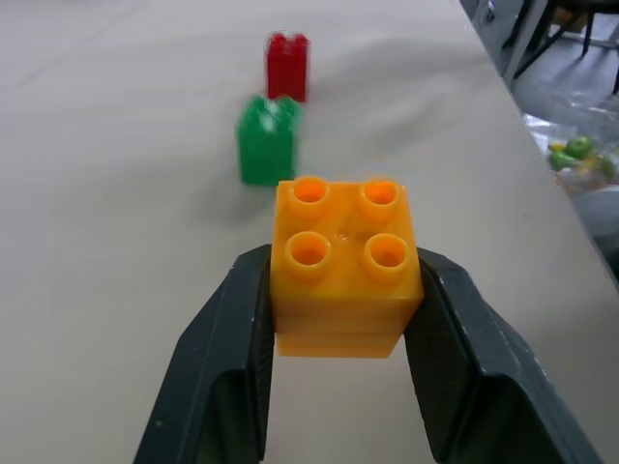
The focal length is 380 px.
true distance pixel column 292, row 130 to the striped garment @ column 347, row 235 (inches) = not found
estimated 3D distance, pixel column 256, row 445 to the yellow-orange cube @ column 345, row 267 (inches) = 1.5
